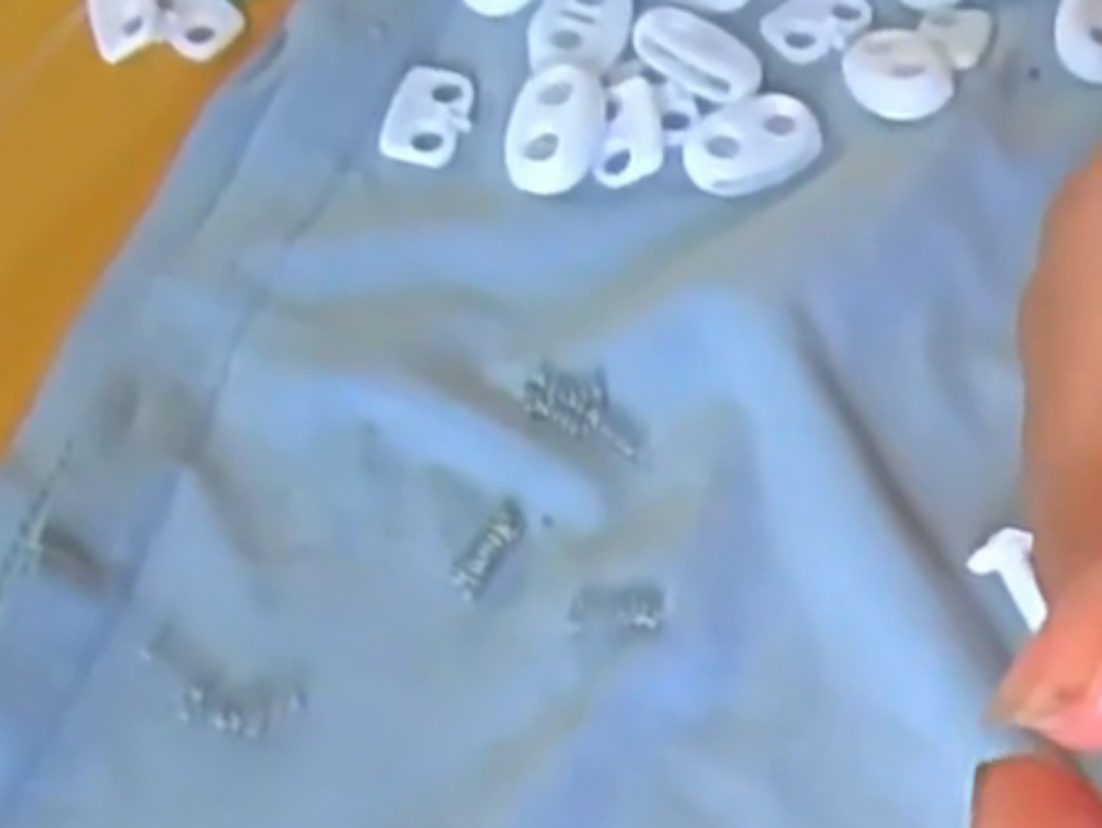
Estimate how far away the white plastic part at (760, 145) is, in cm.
27.7
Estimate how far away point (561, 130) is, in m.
0.276
